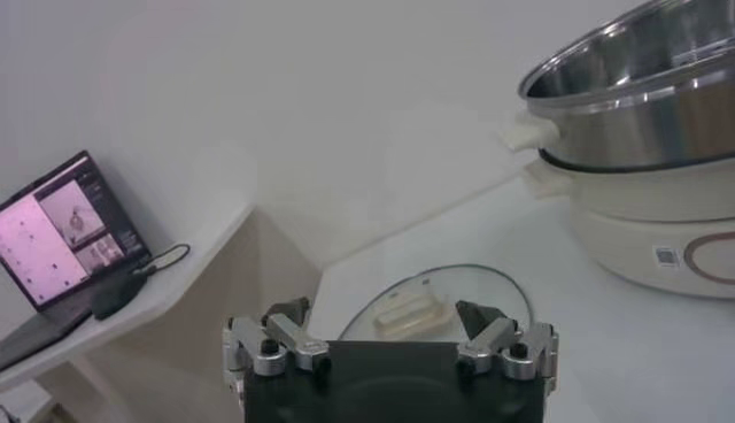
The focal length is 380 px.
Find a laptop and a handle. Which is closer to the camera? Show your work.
Laptop: at (72, 246), depth ~ 81.7 cm
Handle: at (532, 132), depth ~ 35.7 cm
Depths: 35.7 < 81.7
Closer: handle
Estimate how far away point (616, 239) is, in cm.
37.0
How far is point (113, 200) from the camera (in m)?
0.772
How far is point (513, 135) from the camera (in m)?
0.375
